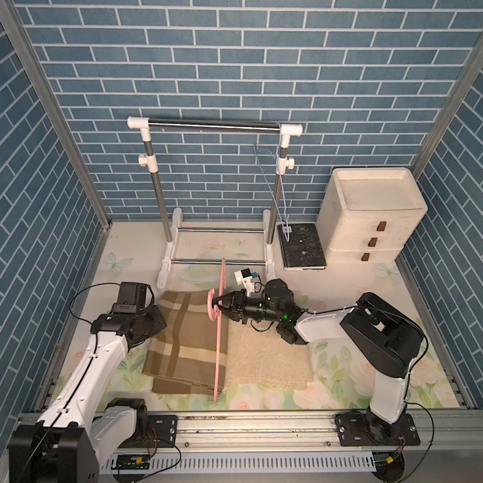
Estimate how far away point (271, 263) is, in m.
1.05
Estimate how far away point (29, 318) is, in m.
0.81
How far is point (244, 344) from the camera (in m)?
0.88
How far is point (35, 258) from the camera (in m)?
0.83
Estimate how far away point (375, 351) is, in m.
0.50
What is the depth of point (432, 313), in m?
1.01
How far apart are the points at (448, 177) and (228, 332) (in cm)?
83.8
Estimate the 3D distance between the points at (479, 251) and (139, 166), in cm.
96.6
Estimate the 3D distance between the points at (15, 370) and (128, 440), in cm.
37.7
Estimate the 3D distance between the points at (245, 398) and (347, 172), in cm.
78.8
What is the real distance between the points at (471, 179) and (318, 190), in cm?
46.3
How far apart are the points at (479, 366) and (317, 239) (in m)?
0.60
